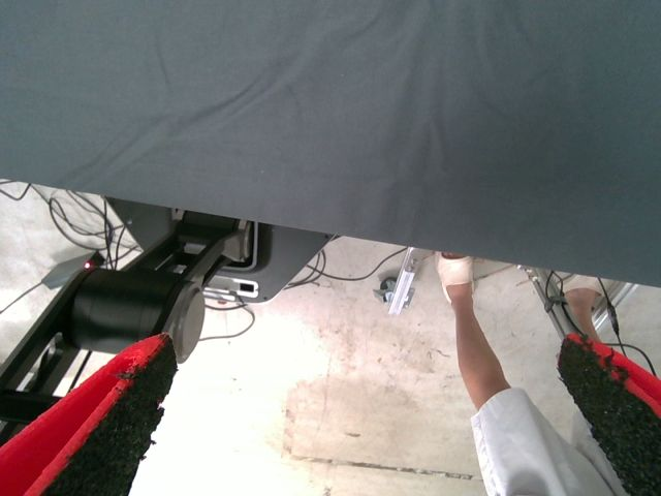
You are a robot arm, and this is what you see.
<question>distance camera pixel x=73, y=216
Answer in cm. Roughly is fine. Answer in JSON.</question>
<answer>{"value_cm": 124}</answer>
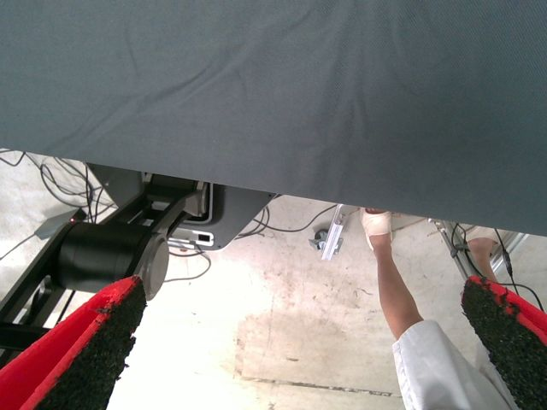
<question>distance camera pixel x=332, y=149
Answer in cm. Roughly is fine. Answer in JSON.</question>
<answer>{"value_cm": 25}</answer>
